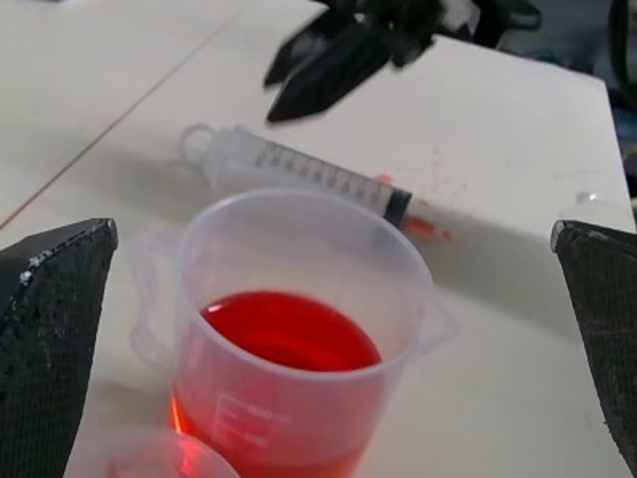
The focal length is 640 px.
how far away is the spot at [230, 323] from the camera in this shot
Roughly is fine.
10 inches.

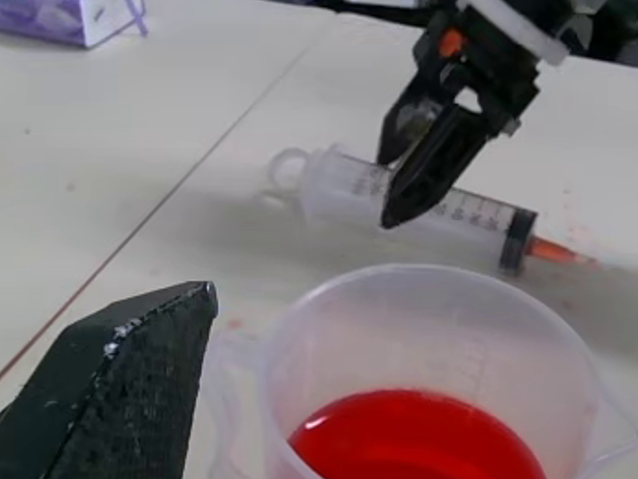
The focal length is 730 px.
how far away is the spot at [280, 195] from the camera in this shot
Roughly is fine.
17 inches.

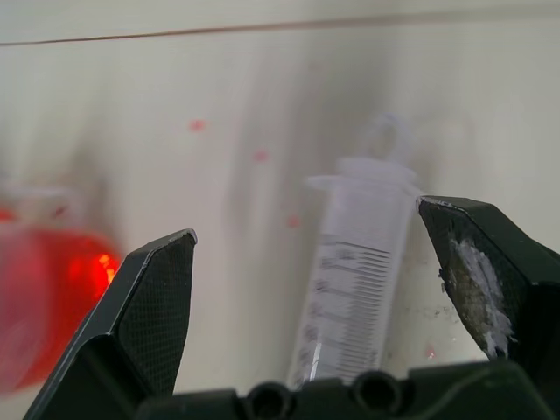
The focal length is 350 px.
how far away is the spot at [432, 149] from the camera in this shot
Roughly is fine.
5 inches.

